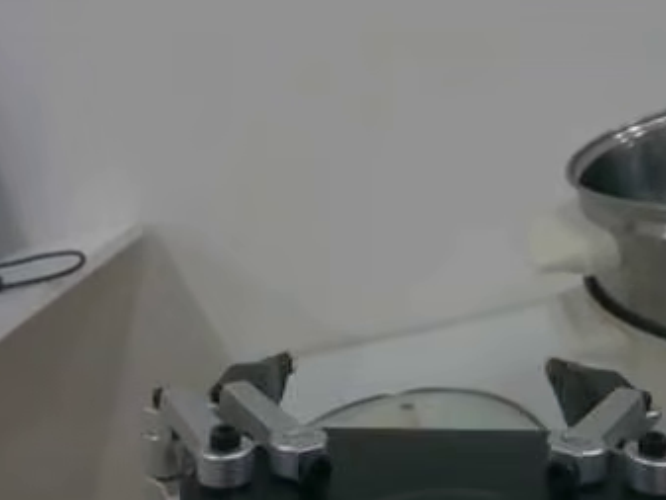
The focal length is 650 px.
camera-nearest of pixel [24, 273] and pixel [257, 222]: pixel [24, 273]
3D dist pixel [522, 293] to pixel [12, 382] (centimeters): 65.4
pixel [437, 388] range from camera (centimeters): 62.8
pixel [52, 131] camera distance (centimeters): 77.2
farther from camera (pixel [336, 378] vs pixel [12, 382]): pixel [12, 382]
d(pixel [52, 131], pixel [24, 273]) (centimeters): 19.9
